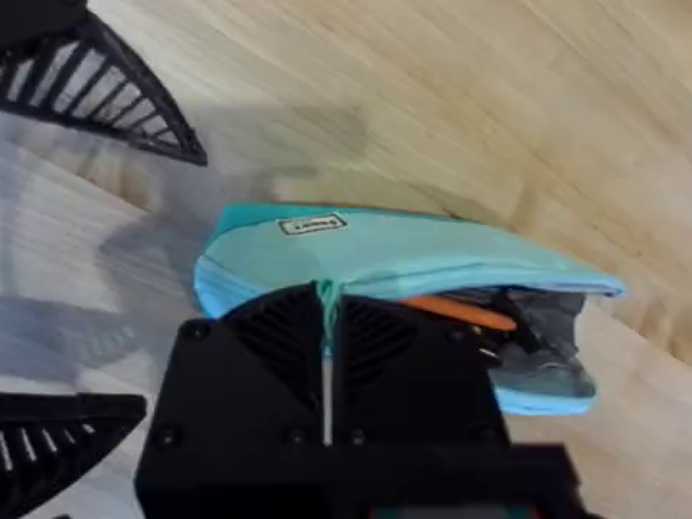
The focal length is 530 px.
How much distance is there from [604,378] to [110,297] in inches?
14.07

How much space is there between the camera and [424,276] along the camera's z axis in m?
0.236

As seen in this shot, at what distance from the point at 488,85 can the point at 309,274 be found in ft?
0.638

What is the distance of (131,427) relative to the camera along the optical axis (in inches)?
7.54

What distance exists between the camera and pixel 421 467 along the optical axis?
99 mm

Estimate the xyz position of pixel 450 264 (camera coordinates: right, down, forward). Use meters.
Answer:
(0.047, 0.002, 0.239)

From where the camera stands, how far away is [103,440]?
183 millimetres

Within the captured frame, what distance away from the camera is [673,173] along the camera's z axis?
0.401 metres

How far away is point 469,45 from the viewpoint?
0.331 meters

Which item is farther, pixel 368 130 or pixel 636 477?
pixel 636 477

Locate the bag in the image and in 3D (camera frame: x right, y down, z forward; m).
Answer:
(431, 267), at (0.038, 0.003, 0.237)

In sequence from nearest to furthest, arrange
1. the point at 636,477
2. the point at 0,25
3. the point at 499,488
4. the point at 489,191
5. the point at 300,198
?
the point at 499,488 < the point at 0,25 < the point at 300,198 < the point at 489,191 < the point at 636,477

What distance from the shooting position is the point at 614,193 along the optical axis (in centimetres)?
38.7

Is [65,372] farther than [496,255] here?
Yes

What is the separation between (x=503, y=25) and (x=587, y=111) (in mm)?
86

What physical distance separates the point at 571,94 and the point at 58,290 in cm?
34.2

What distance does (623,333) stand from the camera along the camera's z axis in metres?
0.411

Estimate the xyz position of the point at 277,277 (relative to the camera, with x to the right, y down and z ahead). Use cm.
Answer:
(-3.0, 0.8, 22.8)
